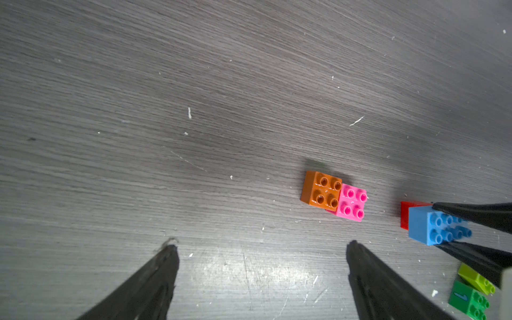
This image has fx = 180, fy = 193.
Q: With left and right reversed by mistake, which of the long blue studded brick located at <434, 227> or the orange brick located at <322, 186> would be picked as 'the one on the left'?
A: the long blue studded brick
Q: Would taping a card over the left half of the image leave the long blue studded brick located at <434, 227> mostly uncovered?
A: yes
